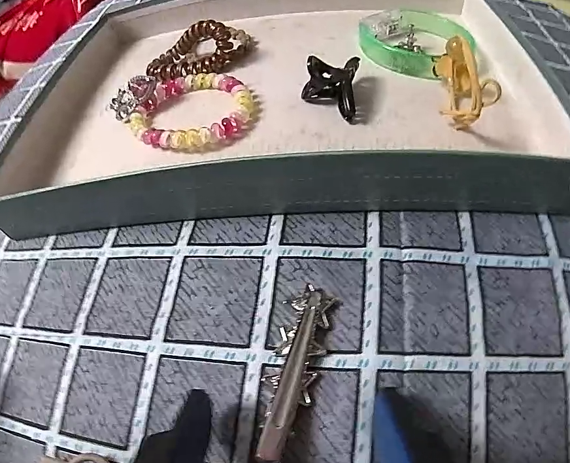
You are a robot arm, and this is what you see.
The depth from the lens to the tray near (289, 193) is 156mm.
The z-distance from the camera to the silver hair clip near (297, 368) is 124mm.
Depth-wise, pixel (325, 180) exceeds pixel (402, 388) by 28mm.
